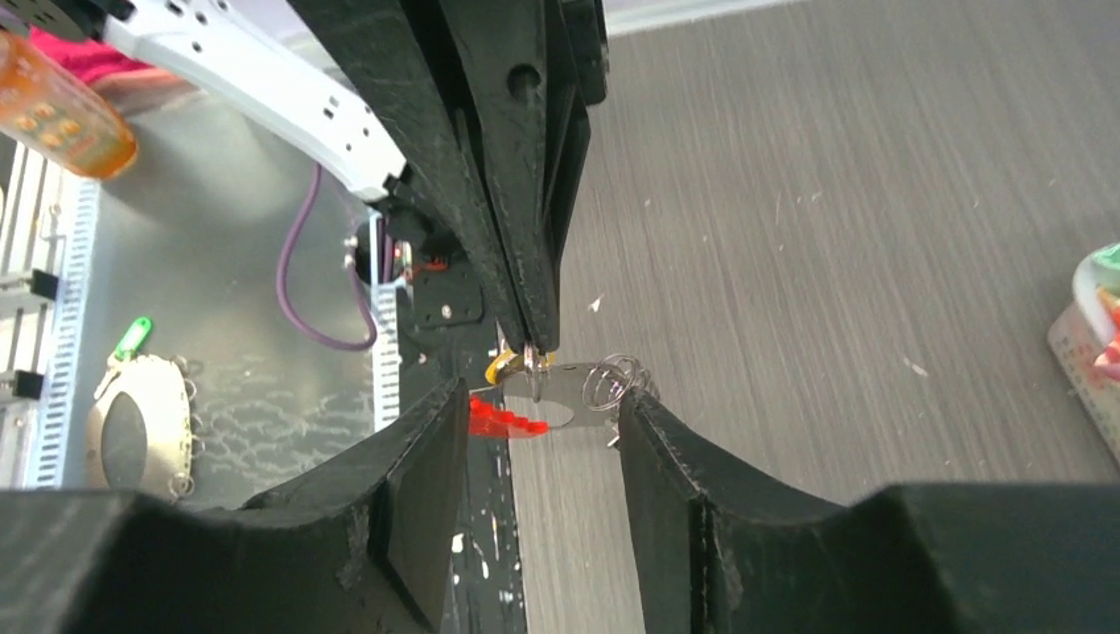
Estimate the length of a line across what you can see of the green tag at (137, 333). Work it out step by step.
Physical span ~ 5.3 cm
Edge pixels: (118, 360), (149, 318)
Span in the image = sqrt((149 - 118)**2 + (360 - 318)**2) = 52 px
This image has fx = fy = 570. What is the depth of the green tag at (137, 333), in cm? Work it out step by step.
Depth = focal length * physical span / span in the image = 570 * 5.3 / 52 = 58.1 cm
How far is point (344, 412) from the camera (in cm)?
56.0
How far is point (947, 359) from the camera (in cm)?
50.5
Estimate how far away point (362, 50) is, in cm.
12.2
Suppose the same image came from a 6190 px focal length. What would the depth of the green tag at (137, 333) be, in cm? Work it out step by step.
Depth = focal length * physical span / span in the image = 6190 * 5.3 / 52 = 630.9 cm
